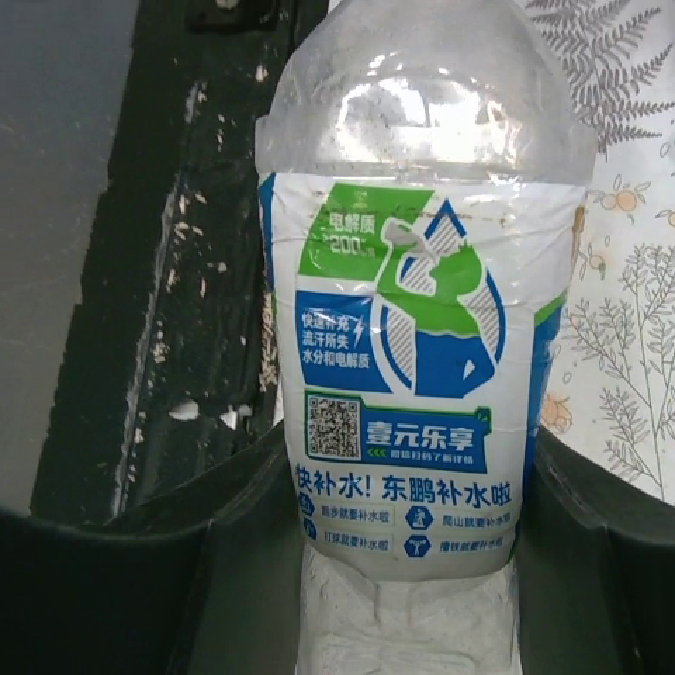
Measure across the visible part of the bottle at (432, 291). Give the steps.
True span ~ 4.9 cm
Edges: (272, 291), (566, 291)
Apparent span = 566 - 272 = 294 px
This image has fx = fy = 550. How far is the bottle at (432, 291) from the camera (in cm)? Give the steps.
Depth = focal length * true span / apparent span = 550 * 4.9 / 294 = 9.2 cm
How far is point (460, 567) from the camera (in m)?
0.10
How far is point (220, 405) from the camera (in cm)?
32.1
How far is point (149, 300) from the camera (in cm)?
34.1
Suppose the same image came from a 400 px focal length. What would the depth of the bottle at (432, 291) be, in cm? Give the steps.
Depth = focal length * true span / apparent span = 400 * 4.9 / 294 = 6.7 cm
